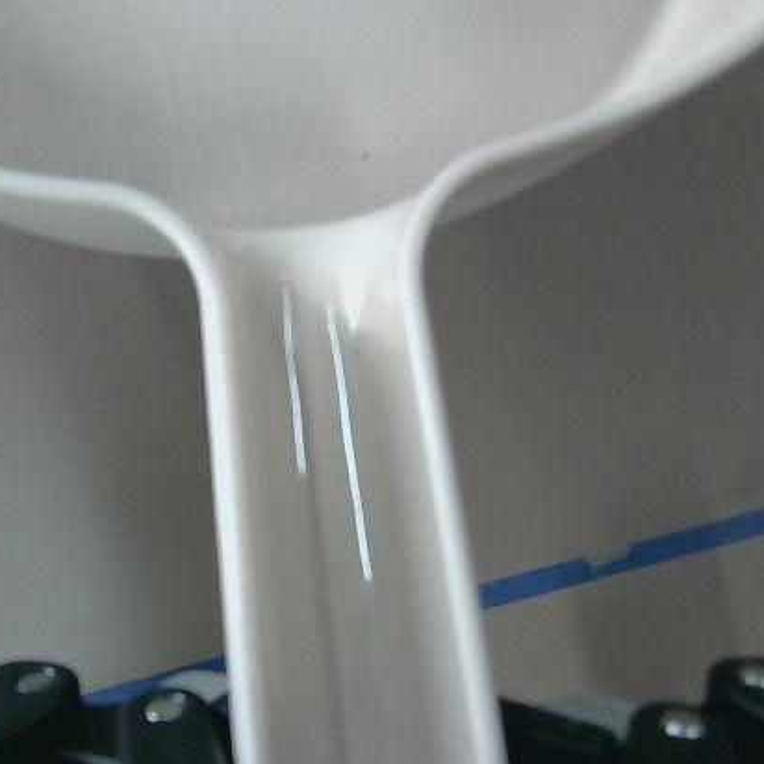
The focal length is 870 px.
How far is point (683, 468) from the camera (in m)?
0.30
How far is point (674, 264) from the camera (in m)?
0.29
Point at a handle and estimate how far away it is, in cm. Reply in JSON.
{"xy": [368, 738], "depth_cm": 12.2}
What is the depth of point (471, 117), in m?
0.19
